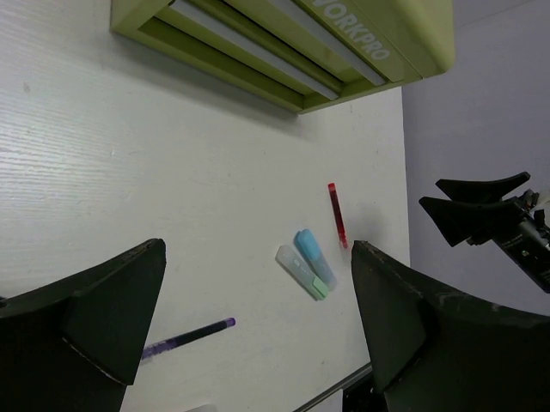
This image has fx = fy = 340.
Query: What distance is the surface at (x=205, y=62) from the camera at?
A) 6.4 inches
B) 13.6 inches
Result: B)
Query: How far do you reckon the surface at (x=205, y=62) is from the surface at (x=278, y=146)?
A) 5.9 inches
B) 2.7 inches
Result: A)
Query: Give me the depth of the surface at (x=155, y=73).
A) 27.3 inches
B) 12.6 inches
C) 59.2 inches
Result: B)
Query: how far away is the surface at (x=183, y=240) from the camera in this shot
A) 27.2 inches
B) 13.1 inches
Result: B)
Query: So how far away from us is the surface at (x=278, y=146) in this picture?
A) 6.4 inches
B) 17.8 inches
C) 10.7 inches
Result: B)
